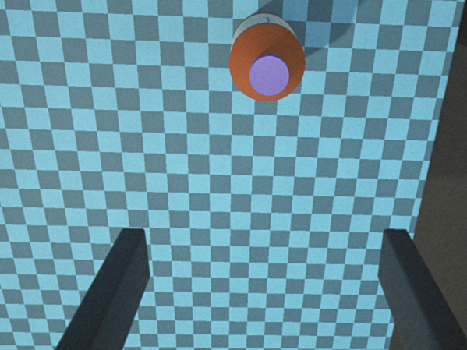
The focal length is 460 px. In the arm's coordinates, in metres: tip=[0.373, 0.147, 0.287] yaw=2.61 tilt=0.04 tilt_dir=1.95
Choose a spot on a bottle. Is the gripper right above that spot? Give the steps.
Bottle: pixel (266, 58)
Going straight down, the gripper lands at: (255, 79)
Gap right in the picture ≈ 0.009 m
Gap up in the picture ≈ 0.017 m
Picture right, in the arm's axes = (cos(yaw), sin(yaw)) = (cos(2.61), sin(2.61)) = (-0.862, 0.507)
Picture up, in the arm's axes = (-sin(yaw), cos(yaw)) = (-0.507, -0.862)
Move = gap right × picture right + gap up × picture up = 0.009 × (-0.862, 0.507) + 0.017 × (-0.507, -0.862) = (-0.016, -0.010) m
Target = tip + move = (0.373, 0.147) + (-0.016, -0.010) = (0.357, 0.137) m
Length of the move = √((-0.016)² + (-0.010)²) = 0.019 m
Lined up (within 0.02 m)? 0.019 < 0.02, so yes
